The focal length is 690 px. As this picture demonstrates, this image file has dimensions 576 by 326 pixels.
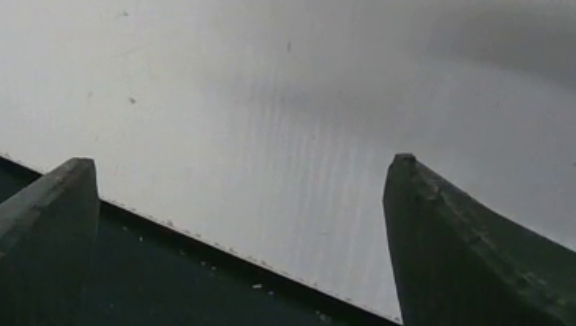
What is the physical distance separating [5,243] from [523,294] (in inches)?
2.59

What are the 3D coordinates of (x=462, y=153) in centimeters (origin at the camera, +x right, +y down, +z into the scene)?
(4.4, -0.3, 18.0)

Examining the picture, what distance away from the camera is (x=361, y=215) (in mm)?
200

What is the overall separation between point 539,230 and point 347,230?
0.173 ft

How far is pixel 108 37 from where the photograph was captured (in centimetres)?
22.8

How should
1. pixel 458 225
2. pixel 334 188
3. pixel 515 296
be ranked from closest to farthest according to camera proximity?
pixel 515 296, pixel 458 225, pixel 334 188

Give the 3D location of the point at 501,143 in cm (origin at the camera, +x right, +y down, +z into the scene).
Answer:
(5.2, -0.5, 17.4)

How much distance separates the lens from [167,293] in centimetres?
24.9

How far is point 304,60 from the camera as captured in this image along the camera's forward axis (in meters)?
0.19

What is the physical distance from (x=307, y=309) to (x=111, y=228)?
8.1 centimetres

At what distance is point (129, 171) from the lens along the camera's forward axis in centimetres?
24.1

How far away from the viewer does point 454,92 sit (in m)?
0.18

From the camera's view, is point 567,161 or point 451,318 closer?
point 451,318

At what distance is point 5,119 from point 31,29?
4.2 cm

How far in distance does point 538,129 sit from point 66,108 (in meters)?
0.16

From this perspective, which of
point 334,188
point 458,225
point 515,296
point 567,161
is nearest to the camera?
point 515,296

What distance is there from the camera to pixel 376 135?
0.624ft

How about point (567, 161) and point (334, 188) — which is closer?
point (567, 161)

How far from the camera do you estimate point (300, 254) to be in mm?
215

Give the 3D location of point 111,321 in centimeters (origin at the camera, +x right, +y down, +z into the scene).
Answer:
(-6.8, 6.0, 26.9)

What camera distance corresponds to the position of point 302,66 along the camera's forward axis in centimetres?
19.5

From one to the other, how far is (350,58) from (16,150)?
150mm
